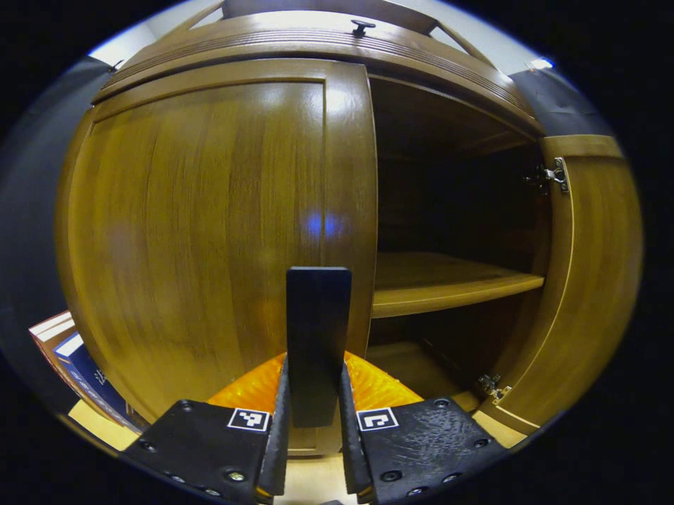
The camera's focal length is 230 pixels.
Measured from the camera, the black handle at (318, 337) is 103 millimetres away.
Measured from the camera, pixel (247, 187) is 101 millimetres away.
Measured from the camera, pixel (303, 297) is 98 millimetres away.
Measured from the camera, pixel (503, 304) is 266 millimetres away.
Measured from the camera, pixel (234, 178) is 99 millimetres away.
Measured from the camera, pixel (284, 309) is 117 millimetres away.
